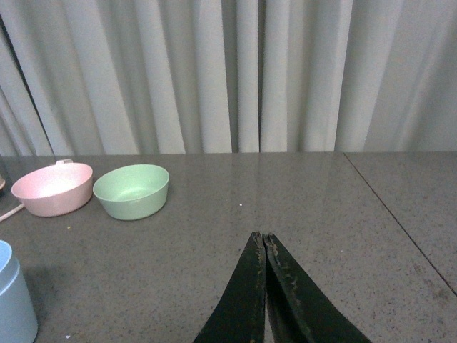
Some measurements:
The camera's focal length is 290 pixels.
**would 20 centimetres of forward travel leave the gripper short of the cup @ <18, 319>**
No

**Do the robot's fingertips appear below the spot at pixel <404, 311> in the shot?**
No

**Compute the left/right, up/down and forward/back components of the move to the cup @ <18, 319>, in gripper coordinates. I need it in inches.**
Left: 7.5 inches, down: 6.3 inches and forward: 2.8 inches

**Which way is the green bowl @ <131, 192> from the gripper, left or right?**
Left

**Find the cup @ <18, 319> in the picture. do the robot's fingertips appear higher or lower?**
Higher

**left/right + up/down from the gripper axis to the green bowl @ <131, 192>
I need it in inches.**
Left: 7.2 inches and down: 8.2 inches

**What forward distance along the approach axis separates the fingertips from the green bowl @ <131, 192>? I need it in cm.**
34.3 centimetres

